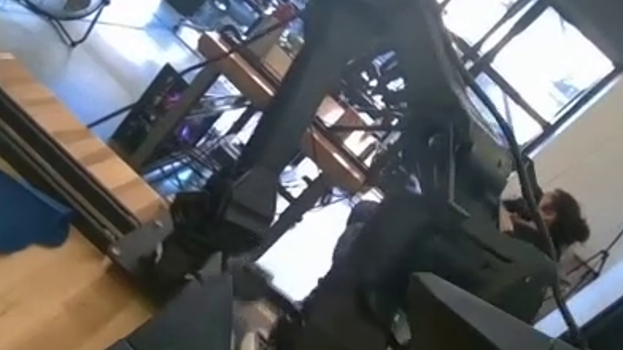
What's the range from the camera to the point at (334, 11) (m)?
0.525
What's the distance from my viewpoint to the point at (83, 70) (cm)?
281.7
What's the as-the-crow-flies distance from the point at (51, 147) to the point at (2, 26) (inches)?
95.1
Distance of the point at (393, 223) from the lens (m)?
0.368
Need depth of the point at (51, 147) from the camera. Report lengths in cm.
62.7
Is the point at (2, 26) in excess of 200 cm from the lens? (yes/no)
yes
